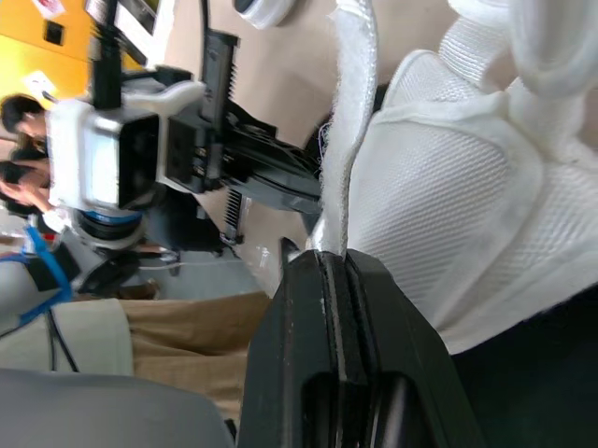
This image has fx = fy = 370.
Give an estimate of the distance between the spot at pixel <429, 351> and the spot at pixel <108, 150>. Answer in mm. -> 147
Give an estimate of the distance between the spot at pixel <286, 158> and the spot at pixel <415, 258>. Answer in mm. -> 95
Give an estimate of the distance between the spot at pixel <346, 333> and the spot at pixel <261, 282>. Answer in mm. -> 218
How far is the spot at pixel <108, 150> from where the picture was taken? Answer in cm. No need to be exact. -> 15
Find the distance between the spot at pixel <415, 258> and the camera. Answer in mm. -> 109
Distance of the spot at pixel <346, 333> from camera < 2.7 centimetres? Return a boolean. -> False
